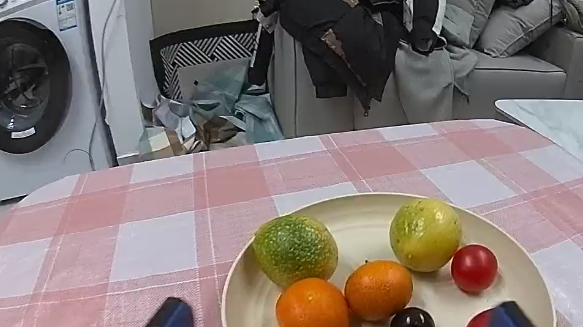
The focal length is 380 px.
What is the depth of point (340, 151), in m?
0.395
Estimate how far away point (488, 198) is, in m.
0.324
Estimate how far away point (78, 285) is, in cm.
21.7
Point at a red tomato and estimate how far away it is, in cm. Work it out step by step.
Position in the image: (474, 263)
Edges: (474, 244), (474, 293)
Apparent size = 293 - 244 = 49 px
True size: about 3.0 cm
Depth = focal length * true size / apparent size = 380 * 3.0 / 49 = 23.3 cm
